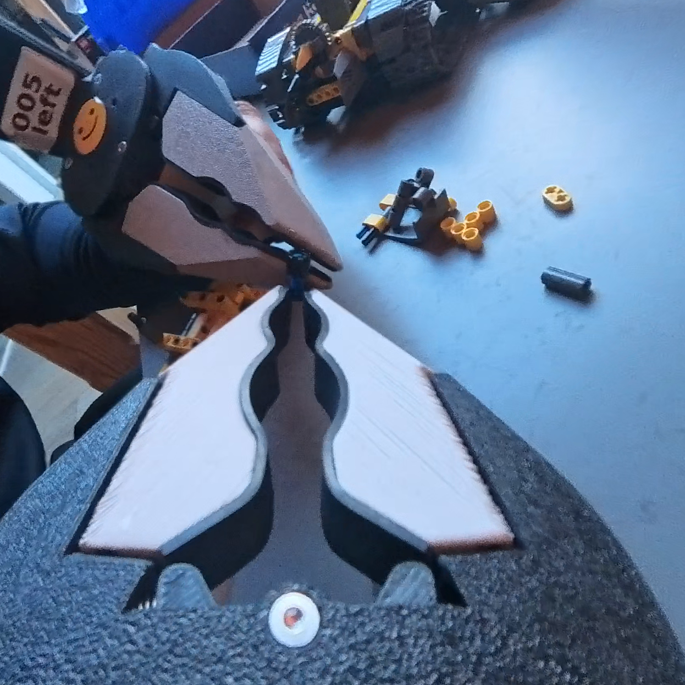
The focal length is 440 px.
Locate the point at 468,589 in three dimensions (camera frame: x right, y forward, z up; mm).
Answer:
(16, 61, -32)

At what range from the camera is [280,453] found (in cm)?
21.2

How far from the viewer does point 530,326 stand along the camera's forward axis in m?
0.187

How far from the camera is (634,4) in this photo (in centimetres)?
26.7

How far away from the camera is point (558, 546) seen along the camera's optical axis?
6.8 cm

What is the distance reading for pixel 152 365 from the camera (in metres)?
0.316

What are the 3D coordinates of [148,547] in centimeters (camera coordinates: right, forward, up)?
(-2.8, 6.1, -2.9)

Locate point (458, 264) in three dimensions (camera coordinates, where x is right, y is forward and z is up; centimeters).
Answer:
(5.4, 22.4, 4.0)

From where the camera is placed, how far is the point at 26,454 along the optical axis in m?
0.324

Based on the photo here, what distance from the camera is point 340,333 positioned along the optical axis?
0.365 ft

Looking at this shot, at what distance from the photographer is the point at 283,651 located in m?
0.050

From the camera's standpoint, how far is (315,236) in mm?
154
